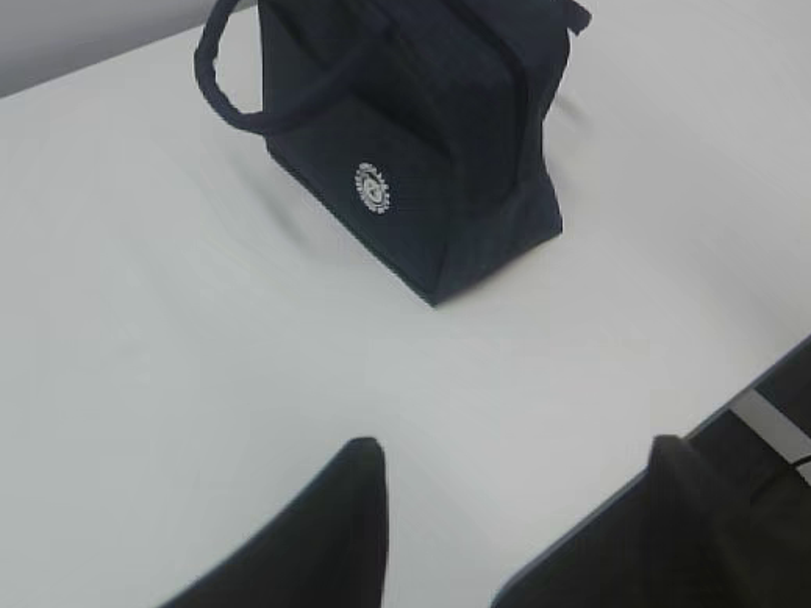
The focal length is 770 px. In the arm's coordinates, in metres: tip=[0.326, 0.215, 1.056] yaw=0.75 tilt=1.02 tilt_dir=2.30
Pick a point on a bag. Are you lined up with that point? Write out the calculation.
Bag: at (414, 52)
Going straight down, the gripper lands: below the picture
Offset right in the picture ≈ -0.045 m
Offset up in the picture ≈ 0.295 m
Picture right, in the arm's axes = (cos(yaw), sin(yaw)) = (cos(0.75), sin(0.75)) = (0.732, 0.682)
Picture up, in the arm's axes = (-sin(yaw), cos(yaw)) = (-0.682, 0.732)
Move = offset right × picture right + offset up × picture up = -0.045 × (0.732, 0.682) + 0.295 × (-0.682, 0.732) = (-0.234, 0.185) m
Target = tip + move = (0.326, 0.215) + (-0.234, 0.185) = (0.092, 0.400) m
Length of the move = √((-0.234)² + 0.185²) = 0.298 m
Lined up (within 0.02 m)? 0.298 ≥ 0.02, so no
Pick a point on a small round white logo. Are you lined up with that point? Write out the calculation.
Small round white logo: at (372, 189)
Going straight down, the gripper lands: below the picture
Offset right in the picture ≈ -0.079 m
Offset up in the picture ≈ 0.303 m
Picture right, in the arm's axes = (cos(yaw), sin(yaw)) = (cos(0.75), sin(0.75)) = (0.732, 0.682)
Picture up, in the arm's axes = (-sin(yaw), cos(yaw)) = (-0.682, 0.732)
Move = offset right × picture right + offset up × picture up = -0.079 × (0.732, 0.682) + 0.303 × (-0.682, 0.732) = (-0.264, 0.168) m
Target = tip + move = (0.326, 0.215) + (-0.264, 0.168) = (0.062, 0.383) m
Length of the move = √((-0.264)² + 0.168²) = 0.313 m
Lined up (within 0.02 m)? 0.313 ≥ 0.02, so no
